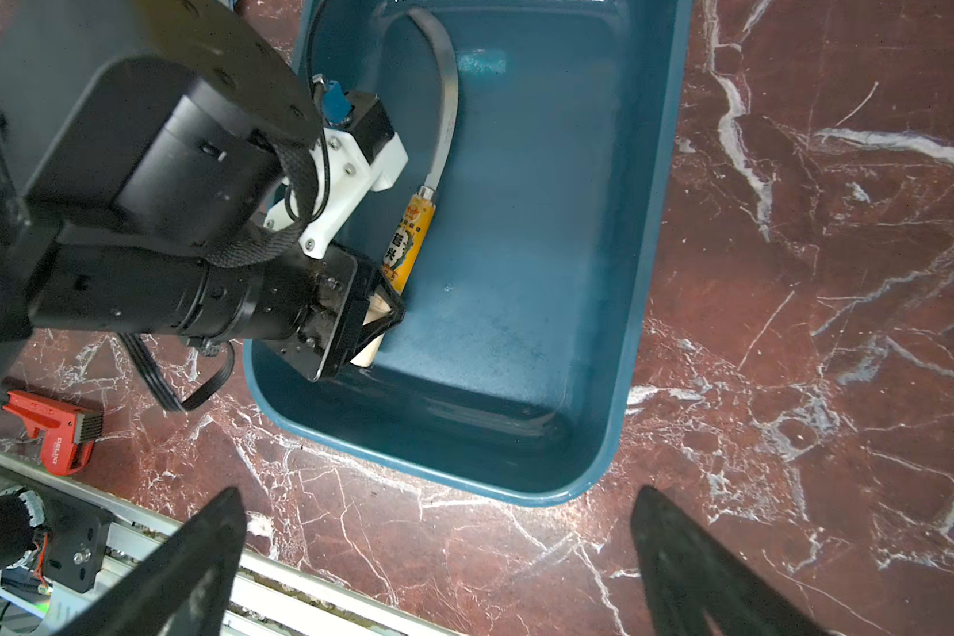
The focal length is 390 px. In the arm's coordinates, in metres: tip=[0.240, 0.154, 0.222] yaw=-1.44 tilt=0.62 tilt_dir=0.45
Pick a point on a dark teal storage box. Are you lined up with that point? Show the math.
Dark teal storage box: at (485, 404)
Where the gripper would land if lowered straight down: (497, 392)
Error right in the picture ~ -0.009 m
Error up in the picture ~ -0.009 m
Picture right, in the arm's axes = (cos(yaw), sin(yaw)) = (cos(-1.44), sin(-1.44)) = (0.130, -0.991)
Picture up, in the arm's axes = (-sin(yaw), cos(yaw)) = (0.991, 0.130)
Move = error right * picture right + error up * picture up = -0.009 * (0.130, -0.991) + (-0.009) * (0.991, 0.130) = (-0.010, 0.008) m
New position = tip + move = (0.240, 0.154) + (-0.010, 0.008) = (0.230, 0.162) m
Distance to move = sqrt((-0.010)**2 + 0.008**2) = 0.013 m
Lined up (within 0.02 m)? 0.013 < 0.02, so yes
